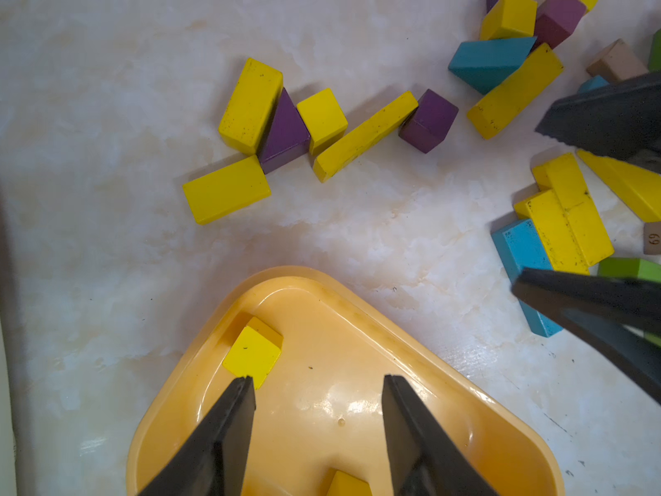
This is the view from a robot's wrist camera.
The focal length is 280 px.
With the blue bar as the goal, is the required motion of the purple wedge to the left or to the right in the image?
right

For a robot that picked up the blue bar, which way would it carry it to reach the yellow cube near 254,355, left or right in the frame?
left

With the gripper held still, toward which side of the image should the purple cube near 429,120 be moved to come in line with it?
left

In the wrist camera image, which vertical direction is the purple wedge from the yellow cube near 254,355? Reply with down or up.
up

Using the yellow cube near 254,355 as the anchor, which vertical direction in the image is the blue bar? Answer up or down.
up

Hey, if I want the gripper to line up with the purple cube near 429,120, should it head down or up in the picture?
up

